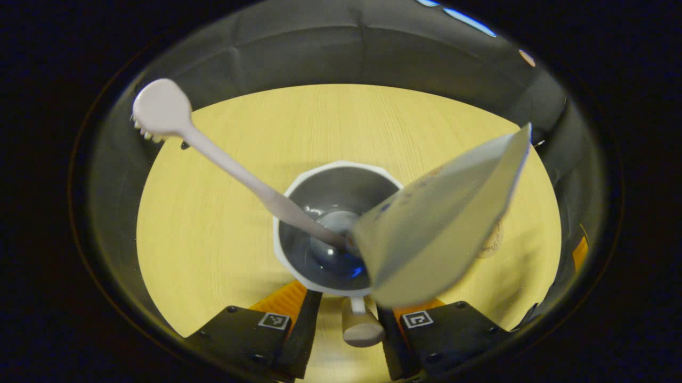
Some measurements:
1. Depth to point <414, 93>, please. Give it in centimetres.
about 33.6 cm
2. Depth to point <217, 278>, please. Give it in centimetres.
about 15.5 cm
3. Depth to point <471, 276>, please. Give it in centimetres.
about 16.8 cm
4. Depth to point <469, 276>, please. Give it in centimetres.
about 16.9 cm
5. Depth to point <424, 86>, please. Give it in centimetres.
about 36.0 cm
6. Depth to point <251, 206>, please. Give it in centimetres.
about 20.1 cm
